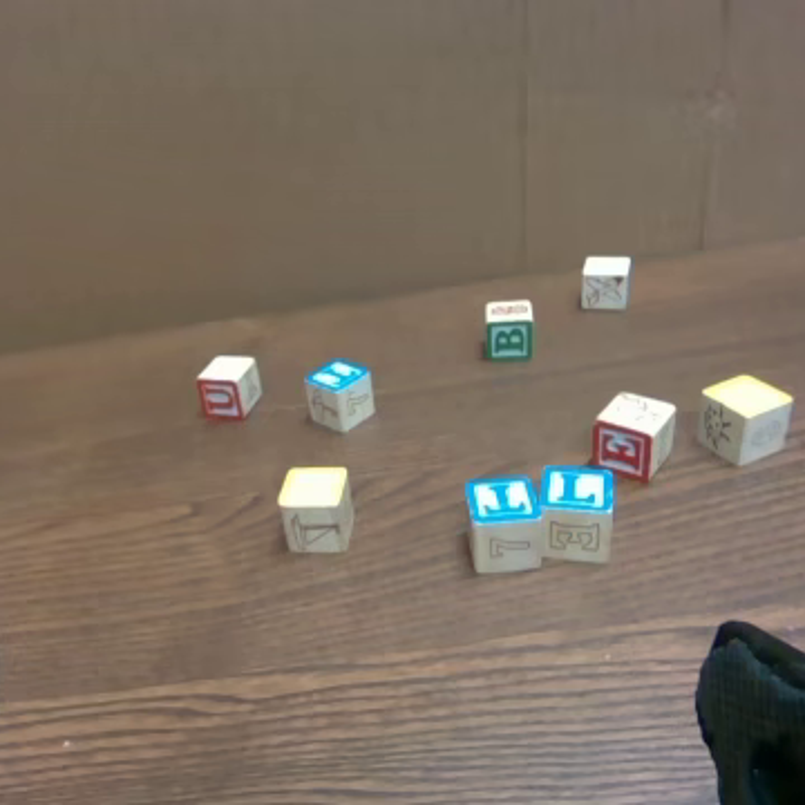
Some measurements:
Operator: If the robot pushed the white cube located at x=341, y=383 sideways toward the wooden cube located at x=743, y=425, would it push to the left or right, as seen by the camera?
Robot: Right
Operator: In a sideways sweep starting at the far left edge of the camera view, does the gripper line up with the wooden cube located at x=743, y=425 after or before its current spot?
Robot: After
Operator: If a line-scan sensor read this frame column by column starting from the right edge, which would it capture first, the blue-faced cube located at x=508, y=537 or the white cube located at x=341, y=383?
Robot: The blue-faced cube
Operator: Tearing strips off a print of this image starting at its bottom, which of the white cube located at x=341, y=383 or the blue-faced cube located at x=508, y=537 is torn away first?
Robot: The blue-faced cube
